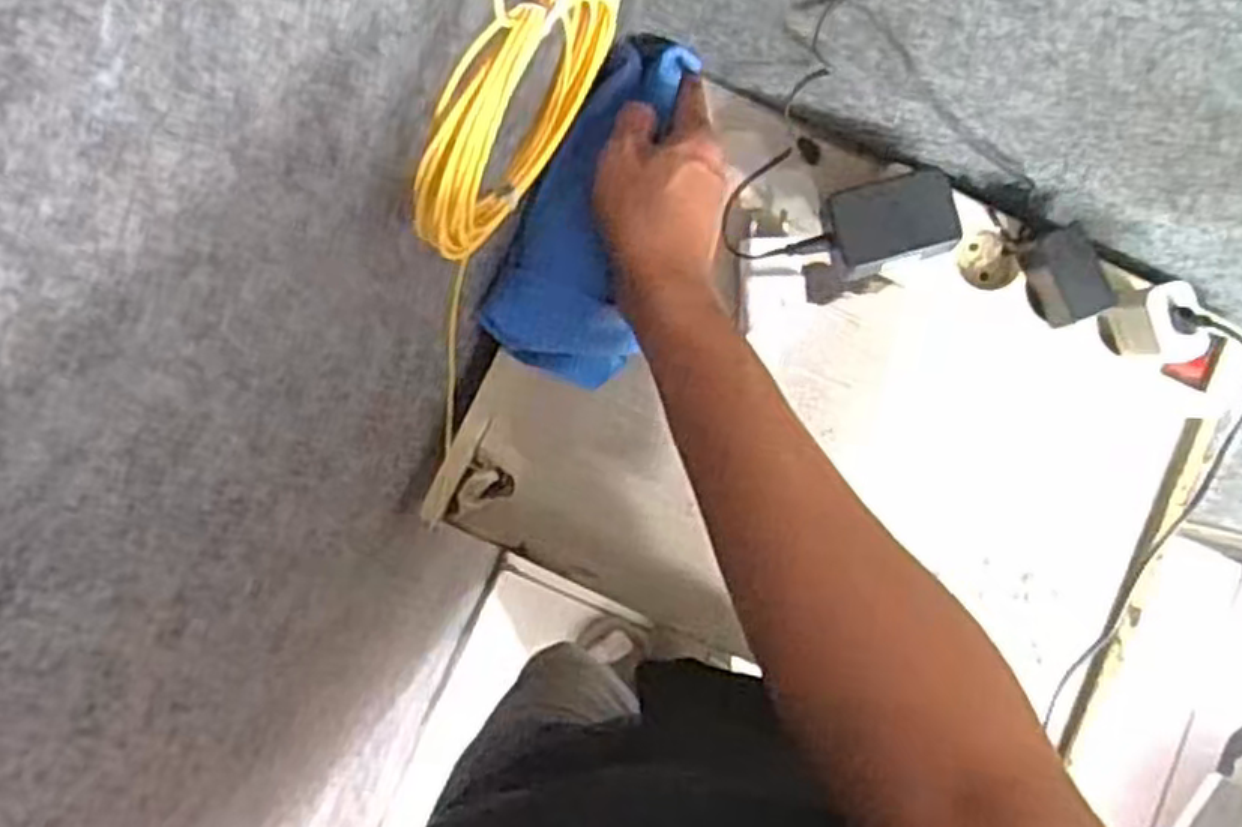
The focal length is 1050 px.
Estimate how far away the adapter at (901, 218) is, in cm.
57.1
